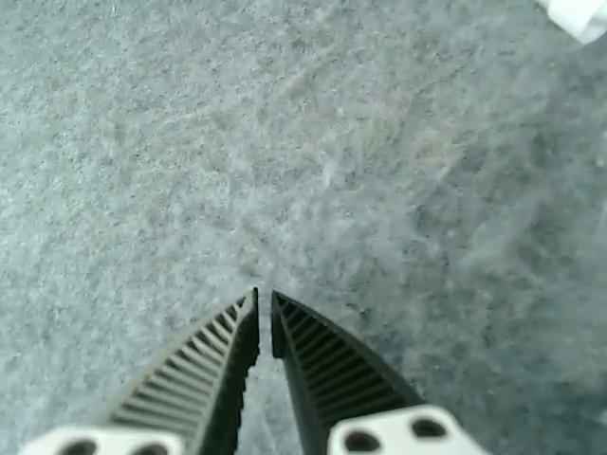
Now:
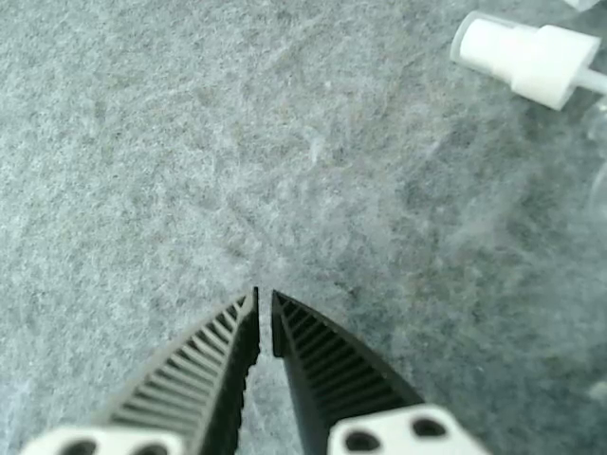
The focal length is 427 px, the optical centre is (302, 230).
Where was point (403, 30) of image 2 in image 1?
[414, 59]
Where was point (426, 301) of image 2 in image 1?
[437, 324]
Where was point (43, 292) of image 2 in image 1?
[59, 308]
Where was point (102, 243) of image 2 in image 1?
[119, 261]
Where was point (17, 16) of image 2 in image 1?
[42, 42]
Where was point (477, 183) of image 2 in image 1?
[487, 208]
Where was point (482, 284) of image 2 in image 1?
[493, 308]
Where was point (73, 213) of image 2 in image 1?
[91, 232]
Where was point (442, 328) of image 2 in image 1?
[453, 351]
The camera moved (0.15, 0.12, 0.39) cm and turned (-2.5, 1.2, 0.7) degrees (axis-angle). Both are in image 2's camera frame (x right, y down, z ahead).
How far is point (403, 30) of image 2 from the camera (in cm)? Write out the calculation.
Same point in image 1: (414, 59)
Lens distortion: small
Corrected for the turn = (414, 59) rotated by (2.5, -1.2, -0.7) degrees = (404, 37)
Parallax in y = 37 - 30 = 7 px, too small to triangulate
Estimated depth ≈ 18.2 cm
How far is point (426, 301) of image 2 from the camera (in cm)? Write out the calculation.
Same point in image 1: (437, 324)
Lens distortion: small
Corrected for the turn = (437, 324) rotated by (2.5, -1.2, -0.7) degrees = (427, 303)
Parallax in y = 303 - 301 = 2 px, too small to triangulate
Estimated depth ≈ 15.3 cm
